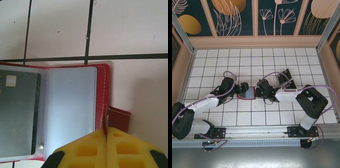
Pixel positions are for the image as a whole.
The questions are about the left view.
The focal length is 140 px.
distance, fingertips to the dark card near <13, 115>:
9.9 cm
